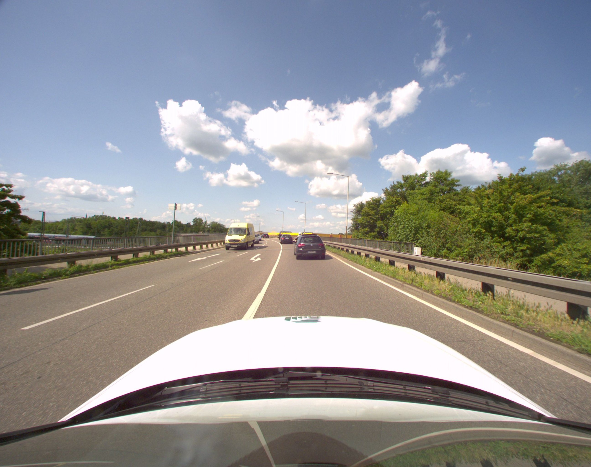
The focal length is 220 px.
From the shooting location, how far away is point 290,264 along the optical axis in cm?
1085

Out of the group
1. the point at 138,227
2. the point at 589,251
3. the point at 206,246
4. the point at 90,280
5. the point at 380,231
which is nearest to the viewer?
the point at 90,280

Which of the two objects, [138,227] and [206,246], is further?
[138,227]

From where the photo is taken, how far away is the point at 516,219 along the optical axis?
36.7 ft

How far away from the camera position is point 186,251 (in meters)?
16.9

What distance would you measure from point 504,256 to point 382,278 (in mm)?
8798

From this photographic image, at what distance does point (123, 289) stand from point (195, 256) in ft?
30.6

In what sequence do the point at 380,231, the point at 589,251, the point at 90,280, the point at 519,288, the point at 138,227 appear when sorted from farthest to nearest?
the point at 138,227 > the point at 380,231 > the point at 589,251 > the point at 90,280 > the point at 519,288

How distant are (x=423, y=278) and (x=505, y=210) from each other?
33.0 feet

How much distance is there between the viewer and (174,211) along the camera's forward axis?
15.3m

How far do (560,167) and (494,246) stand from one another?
9923 centimetres

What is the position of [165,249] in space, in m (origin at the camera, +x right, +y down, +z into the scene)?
(-8.59, 1.07, 14.17)

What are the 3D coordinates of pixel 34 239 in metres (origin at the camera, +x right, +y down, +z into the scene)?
(-11.57, 0.33, 9.64)

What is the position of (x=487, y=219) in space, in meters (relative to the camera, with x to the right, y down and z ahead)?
(10.05, -0.69, 11.84)

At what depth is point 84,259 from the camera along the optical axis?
8.90 metres

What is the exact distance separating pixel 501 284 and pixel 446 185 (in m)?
24.3

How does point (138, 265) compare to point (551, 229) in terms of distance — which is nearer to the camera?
point (138, 265)

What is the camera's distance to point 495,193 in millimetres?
12179

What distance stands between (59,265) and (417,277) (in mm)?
11699

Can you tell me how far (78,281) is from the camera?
724cm

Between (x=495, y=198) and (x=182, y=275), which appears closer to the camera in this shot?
(x=182, y=275)

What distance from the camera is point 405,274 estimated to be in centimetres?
685

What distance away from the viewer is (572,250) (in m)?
10.2
